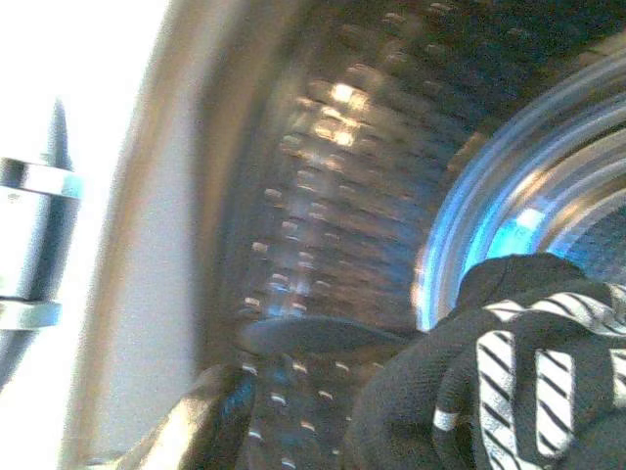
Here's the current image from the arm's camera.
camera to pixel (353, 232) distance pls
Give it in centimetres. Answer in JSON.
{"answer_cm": 40.9}
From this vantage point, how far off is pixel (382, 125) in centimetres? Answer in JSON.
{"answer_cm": 39.5}
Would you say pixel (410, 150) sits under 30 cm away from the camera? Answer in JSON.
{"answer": false}
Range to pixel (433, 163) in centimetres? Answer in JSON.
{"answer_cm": 45.4}
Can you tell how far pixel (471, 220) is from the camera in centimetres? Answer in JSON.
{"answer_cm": 48.4}
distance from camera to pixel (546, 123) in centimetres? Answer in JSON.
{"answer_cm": 44.2}
